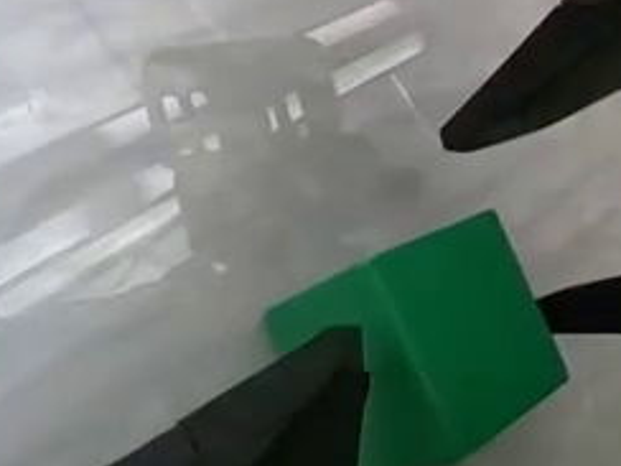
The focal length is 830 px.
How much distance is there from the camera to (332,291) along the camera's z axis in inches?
4.68

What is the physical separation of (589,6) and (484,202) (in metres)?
0.046

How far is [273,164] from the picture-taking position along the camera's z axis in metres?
0.138

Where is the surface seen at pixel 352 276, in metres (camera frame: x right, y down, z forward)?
(0.006, 0.006, 0.116)

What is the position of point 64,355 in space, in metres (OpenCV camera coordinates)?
(-0.030, 0.015, 0.112)

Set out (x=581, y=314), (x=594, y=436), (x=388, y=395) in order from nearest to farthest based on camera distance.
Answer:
(x=388, y=395) → (x=581, y=314) → (x=594, y=436)

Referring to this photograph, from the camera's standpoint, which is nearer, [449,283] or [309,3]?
[449,283]

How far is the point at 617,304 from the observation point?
0.131 meters

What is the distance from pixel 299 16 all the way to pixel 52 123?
0.051 meters

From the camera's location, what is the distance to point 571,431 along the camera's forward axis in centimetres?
15.5

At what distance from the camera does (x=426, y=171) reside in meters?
0.156

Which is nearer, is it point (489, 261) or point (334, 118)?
point (489, 261)

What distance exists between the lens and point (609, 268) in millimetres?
178

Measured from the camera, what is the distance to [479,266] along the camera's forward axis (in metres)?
0.124

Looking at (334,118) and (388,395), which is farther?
(334,118)

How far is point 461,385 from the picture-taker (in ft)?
0.376

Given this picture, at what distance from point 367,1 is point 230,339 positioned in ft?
0.245

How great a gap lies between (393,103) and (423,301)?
0.053 meters

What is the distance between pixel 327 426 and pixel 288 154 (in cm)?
6.9

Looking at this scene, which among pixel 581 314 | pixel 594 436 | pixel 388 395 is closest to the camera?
pixel 388 395

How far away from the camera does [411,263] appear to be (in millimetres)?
117

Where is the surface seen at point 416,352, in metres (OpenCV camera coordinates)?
(0.015, 0.016, 0.113)

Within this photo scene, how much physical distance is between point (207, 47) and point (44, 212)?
40 millimetres
